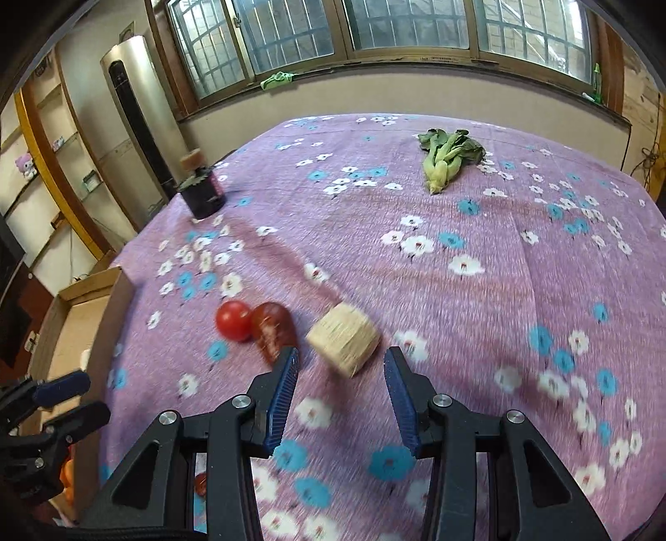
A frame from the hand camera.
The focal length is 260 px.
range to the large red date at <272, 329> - 15.0 cm
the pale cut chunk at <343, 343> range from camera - 13.0 cm
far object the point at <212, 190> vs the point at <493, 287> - the point at <212, 190>
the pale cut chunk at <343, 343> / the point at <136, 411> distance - 19.3 cm
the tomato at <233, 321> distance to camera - 16.3 cm
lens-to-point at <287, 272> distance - 20.6 cm
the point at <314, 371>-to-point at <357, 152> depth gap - 19.3 cm
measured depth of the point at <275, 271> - 21.2 cm
